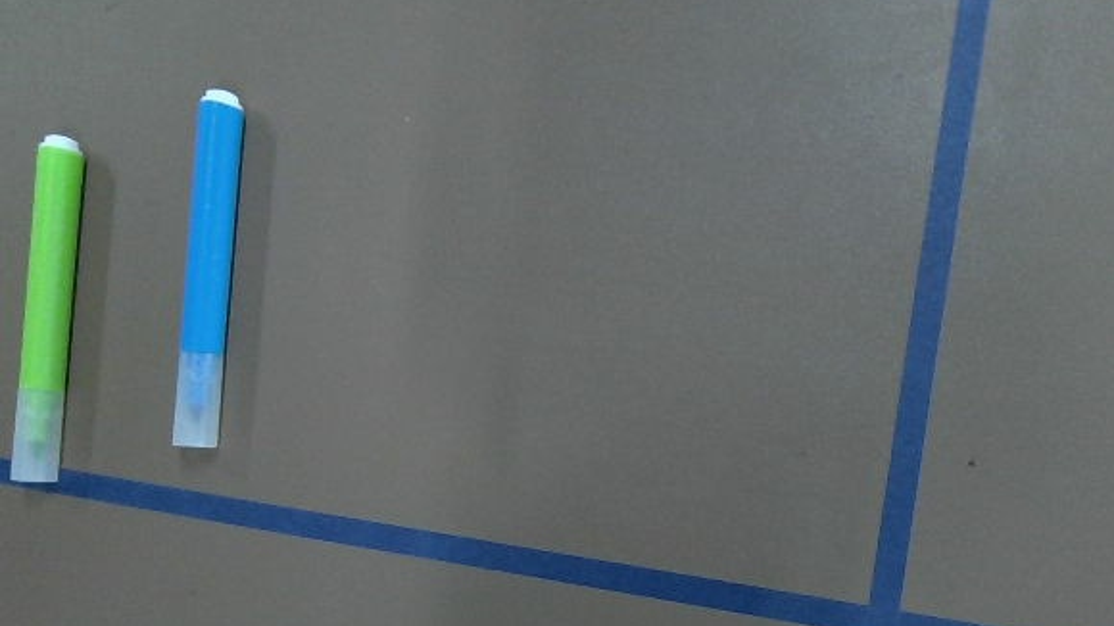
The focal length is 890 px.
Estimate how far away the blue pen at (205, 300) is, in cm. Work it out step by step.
Physical span ≈ 13.2 cm
Edge pixels: (194, 445), (223, 91)
Span in the image = √((223 - 194)² + (445 - 91)²) = 355 px
Distance from the camera = focal length · physical span / span in the image = 890 · 13.2 / 355 = 33.1 cm
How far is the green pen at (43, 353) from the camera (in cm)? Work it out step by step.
Physical span ≈ 13.1 cm
Edge pixels: (33, 480), (62, 138)
Span in the image = √((62 - 33)² + (480 - 138)²) = 343 px
Distance from the camera = focal length · physical span / span in the image = 890 · 13.1 / 343 = 34.0 cm
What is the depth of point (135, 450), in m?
0.34
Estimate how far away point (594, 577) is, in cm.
31.0
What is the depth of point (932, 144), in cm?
29.8
